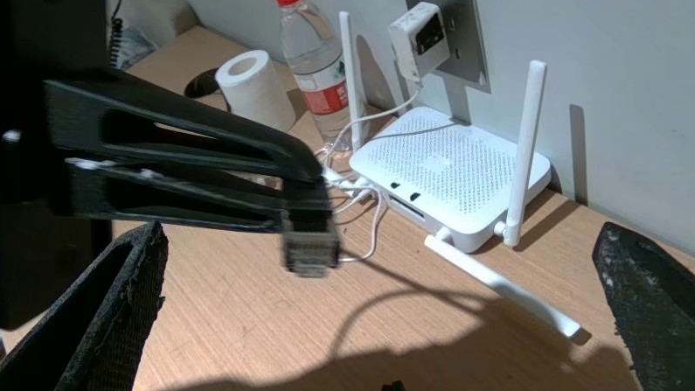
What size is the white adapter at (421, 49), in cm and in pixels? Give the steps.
Real size ~ 6.0 cm
Edges: (411, 9), (428, 73)
Apparent size = sqrt((428 - 411)**2 + (73 - 9)**2) = 66 px
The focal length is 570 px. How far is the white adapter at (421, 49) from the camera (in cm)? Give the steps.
Distance from the camera = focal length * real size / apparent size = 570 * 6.0 / 66 = 51.8 cm
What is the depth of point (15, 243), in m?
0.165
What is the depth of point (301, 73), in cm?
65.3
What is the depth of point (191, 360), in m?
0.584
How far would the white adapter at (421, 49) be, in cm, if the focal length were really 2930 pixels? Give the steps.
Distance from the camera = focal length * real size / apparent size = 2930 * 6.0 / 66 = 266.4 cm
